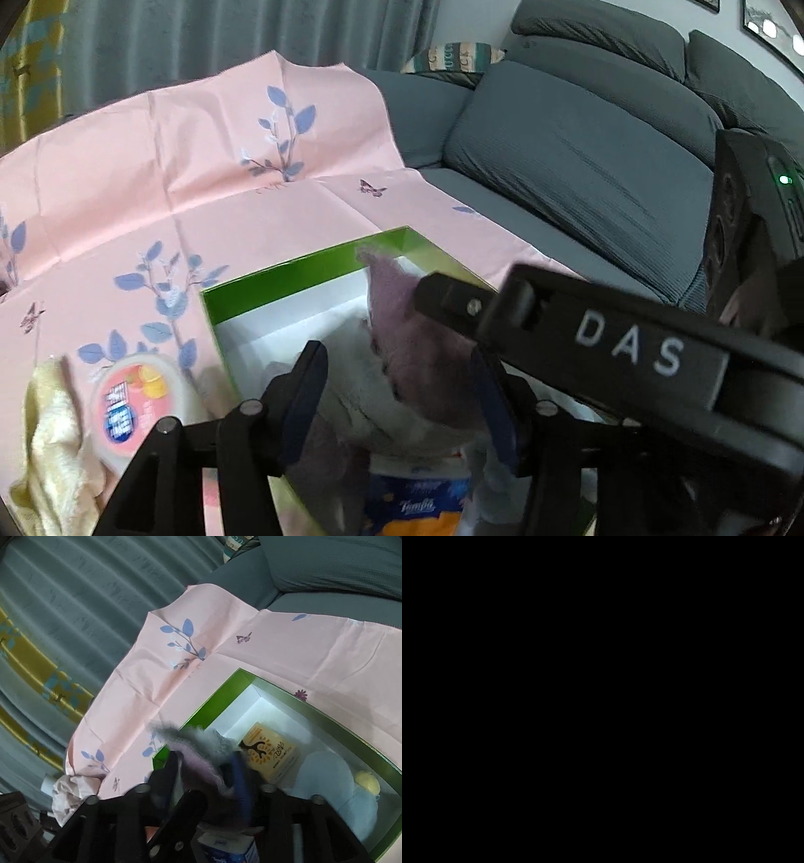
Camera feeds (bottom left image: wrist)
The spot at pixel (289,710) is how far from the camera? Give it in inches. 7.6 in
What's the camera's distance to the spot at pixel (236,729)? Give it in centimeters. 27.0 cm
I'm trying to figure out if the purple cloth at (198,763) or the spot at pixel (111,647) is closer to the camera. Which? the purple cloth at (198,763)
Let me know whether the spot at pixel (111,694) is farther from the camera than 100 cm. no
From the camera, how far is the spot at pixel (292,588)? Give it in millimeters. 447 mm
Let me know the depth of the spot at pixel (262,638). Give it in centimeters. 39.5 cm
